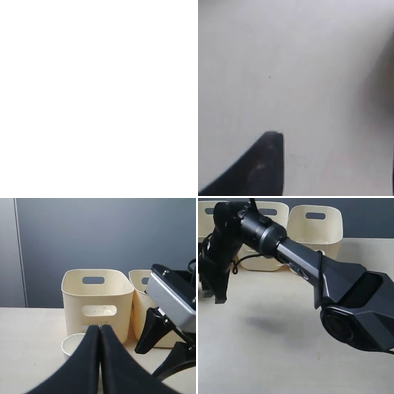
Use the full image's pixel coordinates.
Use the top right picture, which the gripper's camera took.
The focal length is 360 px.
Could you work out the distance between the surface at (213, 176) and the table located at (257, 48), in cm?
Answer:
Best guess: 7.7 centimeters.
Could you work out the distance between the surface at (384, 18) and the surface at (387, 46), in cm?
Answer:
Best guess: 2.0 centimeters.
Could you work out the distance between the surface at (247, 99) and the surface at (320, 89), in cm?
Answer:
Best guess: 4.5 centimeters.
Could you work out the distance between the surface at (264, 76) and the surface at (285, 22), in cm?
Answer:
Best guess: 3.7 centimeters.
